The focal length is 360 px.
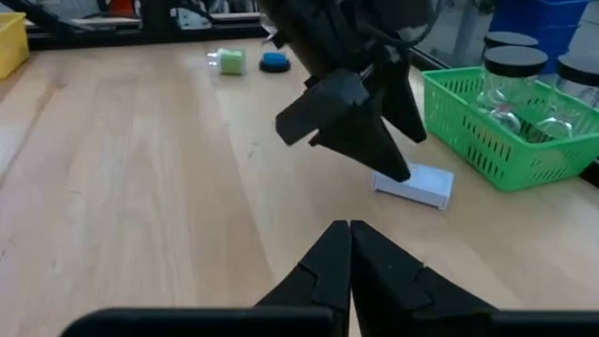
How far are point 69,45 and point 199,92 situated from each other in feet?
0.905

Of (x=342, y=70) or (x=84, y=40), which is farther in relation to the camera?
(x=84, y=40)

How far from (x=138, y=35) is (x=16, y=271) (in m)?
0.465

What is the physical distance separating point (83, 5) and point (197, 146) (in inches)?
99.39

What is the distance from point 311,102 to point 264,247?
0.106 meters

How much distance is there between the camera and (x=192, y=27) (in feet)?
2.025

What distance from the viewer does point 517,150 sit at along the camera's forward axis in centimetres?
27.2

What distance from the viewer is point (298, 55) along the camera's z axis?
0.268m

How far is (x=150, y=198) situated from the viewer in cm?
29.3

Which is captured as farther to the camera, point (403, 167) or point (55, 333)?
point (403, 167)

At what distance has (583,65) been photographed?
0.900 ft

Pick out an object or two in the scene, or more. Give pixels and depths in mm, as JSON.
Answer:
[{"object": "white block", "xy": [416, 184], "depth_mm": 284}]

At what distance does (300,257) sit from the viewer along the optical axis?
9.65 inches

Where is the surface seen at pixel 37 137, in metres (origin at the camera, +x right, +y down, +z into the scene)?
(-0.256, -0.030, 0.363)

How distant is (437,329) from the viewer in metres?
0.046

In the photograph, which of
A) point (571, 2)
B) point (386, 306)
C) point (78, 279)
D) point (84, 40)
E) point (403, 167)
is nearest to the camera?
point (386, 306)

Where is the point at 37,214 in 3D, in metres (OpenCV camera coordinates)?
(-0.195, 0.035, 0.275)

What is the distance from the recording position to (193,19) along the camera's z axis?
62.8 centimetres
